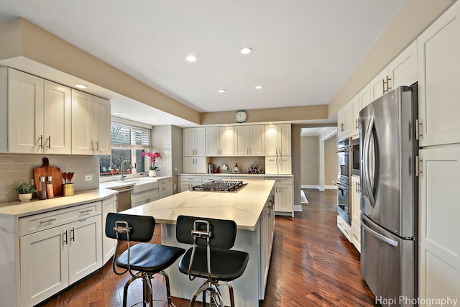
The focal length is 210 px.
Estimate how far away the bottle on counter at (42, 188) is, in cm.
233.2
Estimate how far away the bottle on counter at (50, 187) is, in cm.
238.9
